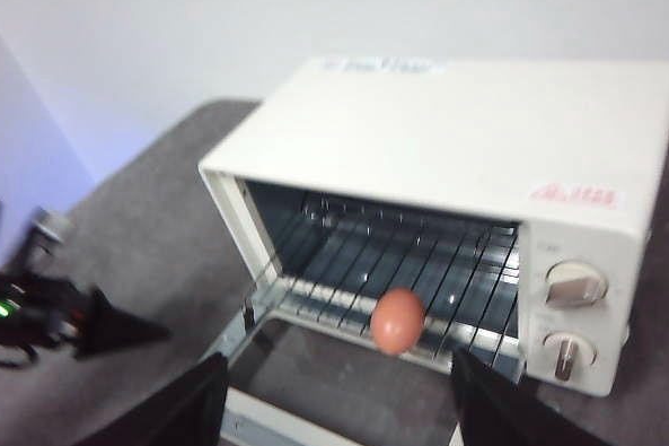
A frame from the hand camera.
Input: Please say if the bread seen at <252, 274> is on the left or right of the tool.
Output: Not found
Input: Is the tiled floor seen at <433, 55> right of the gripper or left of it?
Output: No tiled floor in view
